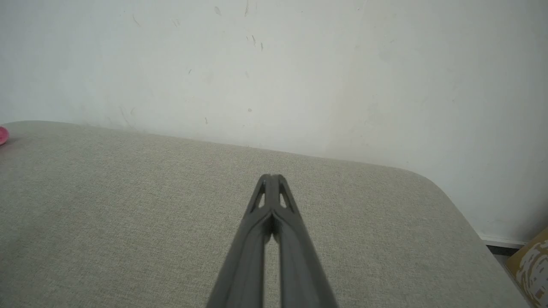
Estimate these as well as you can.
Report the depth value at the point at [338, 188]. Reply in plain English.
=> Around 36.4 cm.
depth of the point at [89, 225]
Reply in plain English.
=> The camera is 25.6 cm from the point at [89, 225].
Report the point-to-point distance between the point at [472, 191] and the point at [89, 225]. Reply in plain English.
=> Looks like 85.8 cm.
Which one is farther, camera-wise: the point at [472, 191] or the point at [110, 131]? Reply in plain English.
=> The point at [472, 191] is the more distant one.
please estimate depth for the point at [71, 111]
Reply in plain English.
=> Depth: 63.1 cm.
